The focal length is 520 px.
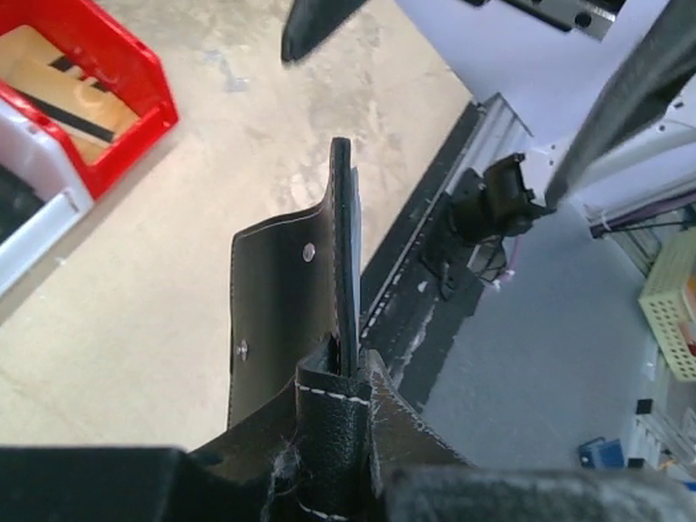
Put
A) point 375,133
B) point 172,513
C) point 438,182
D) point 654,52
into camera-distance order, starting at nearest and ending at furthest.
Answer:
1. point 172,513
2. point 654,52
3. point 375,133
4. point 438,182

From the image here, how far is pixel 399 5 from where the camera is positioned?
805 mm

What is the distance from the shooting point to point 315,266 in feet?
0.498

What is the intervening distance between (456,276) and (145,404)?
16.24 inches

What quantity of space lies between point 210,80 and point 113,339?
296 mm

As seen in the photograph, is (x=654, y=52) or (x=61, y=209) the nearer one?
(x=654, y=52)

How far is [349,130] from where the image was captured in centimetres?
66.8

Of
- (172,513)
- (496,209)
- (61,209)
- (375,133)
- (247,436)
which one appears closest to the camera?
(172,513)

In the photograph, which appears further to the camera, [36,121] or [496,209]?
[496,209]

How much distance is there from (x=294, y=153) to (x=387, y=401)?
0.532m

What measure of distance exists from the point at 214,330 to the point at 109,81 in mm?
247

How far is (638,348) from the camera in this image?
0.902 metres

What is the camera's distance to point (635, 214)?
0.882m

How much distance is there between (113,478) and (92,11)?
0.491m

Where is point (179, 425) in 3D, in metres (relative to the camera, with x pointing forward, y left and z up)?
(0.449, 0.145, -0.143)

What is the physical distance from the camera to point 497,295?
72.5 centimetres

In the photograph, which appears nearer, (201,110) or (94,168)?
(94,168)

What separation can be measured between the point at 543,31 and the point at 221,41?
1.591 feet

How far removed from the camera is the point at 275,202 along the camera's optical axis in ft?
1.876

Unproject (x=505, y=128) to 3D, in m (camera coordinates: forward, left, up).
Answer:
(0.865, -0.266, 0.224)

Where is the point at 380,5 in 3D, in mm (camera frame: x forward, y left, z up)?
(778, -49, 381)

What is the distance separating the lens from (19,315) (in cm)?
40.9

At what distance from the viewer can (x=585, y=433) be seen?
0.744m
